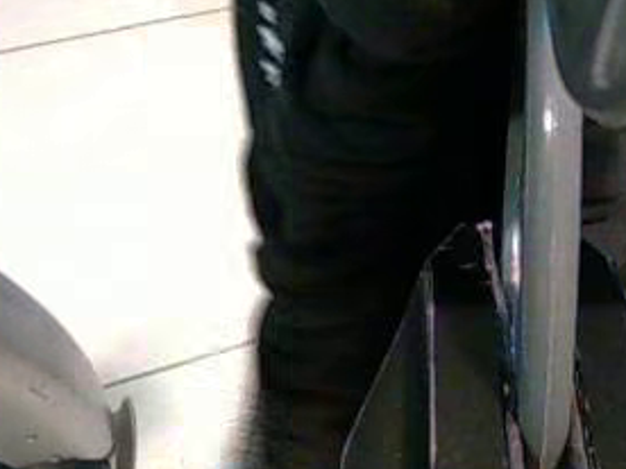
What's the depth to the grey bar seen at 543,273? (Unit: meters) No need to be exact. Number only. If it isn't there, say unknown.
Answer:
0.07
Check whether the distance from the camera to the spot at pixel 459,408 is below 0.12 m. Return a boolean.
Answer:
true
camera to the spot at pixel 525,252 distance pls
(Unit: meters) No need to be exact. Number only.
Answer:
0.07
